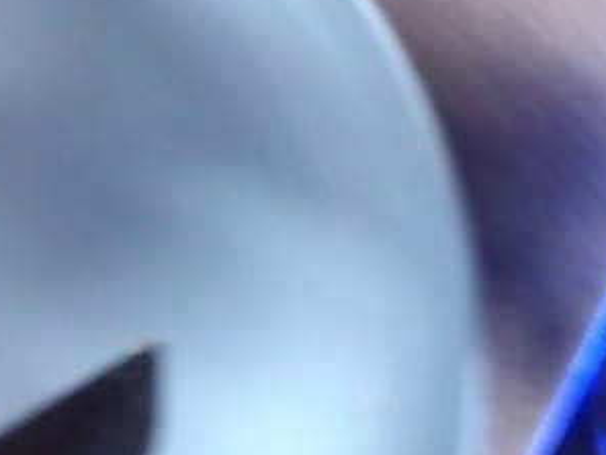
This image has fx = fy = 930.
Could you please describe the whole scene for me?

This is a very blurry close-up dominated by a pale bluish-white, smooth object with a curved rim, which looks like a plate or shallow bowl. A dark pointed shape juts in at the lower left, and a bright blue edge shows at the lower right. The surface beyond the rim is brownish-pink with a dark purplish shadow.

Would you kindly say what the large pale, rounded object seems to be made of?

It looks smooth and slightly glossy, perhaps plastic or ceramic, but the blur makes it hard to be sure.

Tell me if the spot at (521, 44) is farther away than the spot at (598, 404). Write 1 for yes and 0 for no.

1

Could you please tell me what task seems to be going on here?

Possibly reaching toward a dish; unclear

